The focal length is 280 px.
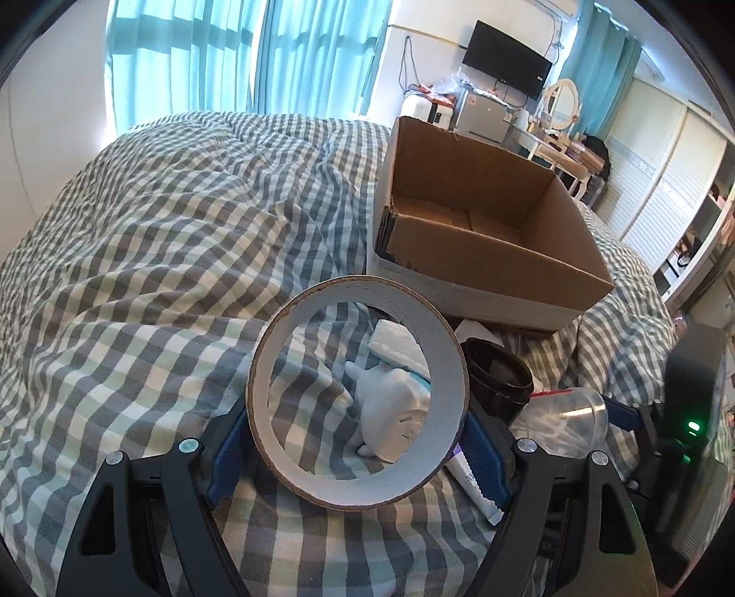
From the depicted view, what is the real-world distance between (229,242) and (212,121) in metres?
0.458

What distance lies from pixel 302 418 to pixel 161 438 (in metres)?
0.068

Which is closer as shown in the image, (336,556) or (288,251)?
(336,556)

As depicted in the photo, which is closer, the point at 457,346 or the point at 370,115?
the point at 457,346

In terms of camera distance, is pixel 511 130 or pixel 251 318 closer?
pixel 251 318

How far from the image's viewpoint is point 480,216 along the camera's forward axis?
1.120 feet

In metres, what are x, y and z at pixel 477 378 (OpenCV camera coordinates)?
(0.075, 0.040, 0.162)

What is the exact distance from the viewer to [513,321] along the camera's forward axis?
9.07 inches

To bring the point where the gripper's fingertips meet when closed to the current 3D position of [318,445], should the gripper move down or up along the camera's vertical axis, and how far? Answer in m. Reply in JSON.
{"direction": "down", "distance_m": 0.029}

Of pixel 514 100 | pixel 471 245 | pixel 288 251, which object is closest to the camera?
pixel 471 245

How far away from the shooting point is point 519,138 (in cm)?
162.0

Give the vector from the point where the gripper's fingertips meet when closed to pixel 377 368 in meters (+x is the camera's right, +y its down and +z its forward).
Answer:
(0.012, -0.004, 0.026)

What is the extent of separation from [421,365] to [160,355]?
0.132 metres

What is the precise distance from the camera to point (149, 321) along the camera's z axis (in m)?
0.116

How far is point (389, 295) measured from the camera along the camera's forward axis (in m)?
0.102

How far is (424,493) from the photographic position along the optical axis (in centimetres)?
12.3

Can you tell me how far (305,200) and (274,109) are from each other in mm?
2112

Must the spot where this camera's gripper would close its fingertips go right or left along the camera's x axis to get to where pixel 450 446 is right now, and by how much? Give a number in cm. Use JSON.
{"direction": "right", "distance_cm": 3.3}

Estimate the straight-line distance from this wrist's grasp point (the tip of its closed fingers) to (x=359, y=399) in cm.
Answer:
2.9

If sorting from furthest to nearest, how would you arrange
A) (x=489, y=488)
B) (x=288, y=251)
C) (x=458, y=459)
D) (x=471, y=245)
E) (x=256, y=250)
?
(x=288, y=251) > (x=256, y=250) > (x=471, y=245) > (x=458, y=459) > (x=489, y=488)

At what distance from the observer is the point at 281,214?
26.1cm

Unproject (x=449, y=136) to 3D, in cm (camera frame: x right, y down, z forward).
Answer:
(10.3, -19.8, 25.6)

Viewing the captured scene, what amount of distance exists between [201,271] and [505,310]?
22.6 cm

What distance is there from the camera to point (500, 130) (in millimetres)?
1484

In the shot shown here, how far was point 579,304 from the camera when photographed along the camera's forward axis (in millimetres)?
195

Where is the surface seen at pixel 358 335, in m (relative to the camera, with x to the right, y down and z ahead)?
(0.001, 0.016, 0.223)

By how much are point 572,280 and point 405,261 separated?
0.137 metres
